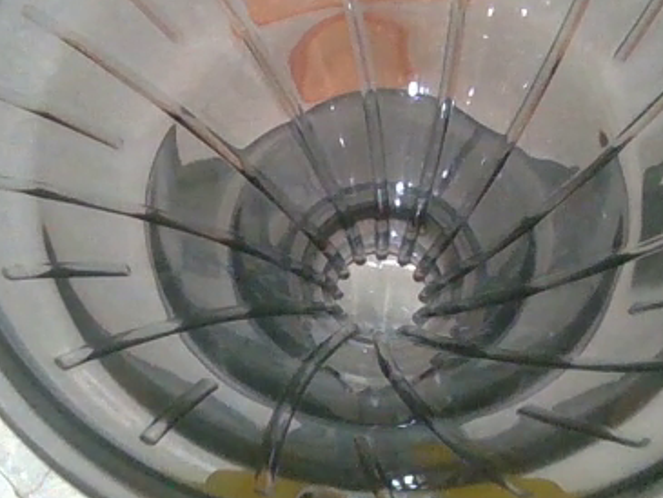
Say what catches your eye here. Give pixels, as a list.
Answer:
- smoke-grey dripper (393, 169)

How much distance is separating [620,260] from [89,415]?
7.4 cm

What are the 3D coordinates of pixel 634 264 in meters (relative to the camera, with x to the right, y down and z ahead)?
(0.042, 0.002, 0.099)

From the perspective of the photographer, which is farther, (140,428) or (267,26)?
(267,26)

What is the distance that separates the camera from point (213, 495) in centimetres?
6.7

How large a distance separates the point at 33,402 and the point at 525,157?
0.09 m

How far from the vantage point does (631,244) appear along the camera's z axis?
0.10 metres

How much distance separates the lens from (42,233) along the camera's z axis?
88 mm

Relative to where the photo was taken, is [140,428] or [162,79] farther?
[162,79]

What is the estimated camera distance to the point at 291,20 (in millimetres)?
115

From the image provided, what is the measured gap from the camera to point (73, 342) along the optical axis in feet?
0.26

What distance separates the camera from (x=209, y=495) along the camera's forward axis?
0.07 m

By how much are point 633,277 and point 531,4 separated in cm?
4.4

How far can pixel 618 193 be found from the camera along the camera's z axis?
10.6 cm

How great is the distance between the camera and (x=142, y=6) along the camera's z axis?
100 millimetres

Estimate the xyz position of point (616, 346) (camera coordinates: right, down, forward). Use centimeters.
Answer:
(3.7, 1.3, 9.2)

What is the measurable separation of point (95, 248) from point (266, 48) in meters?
0.04

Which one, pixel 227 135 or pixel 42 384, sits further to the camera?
pixel 227 135
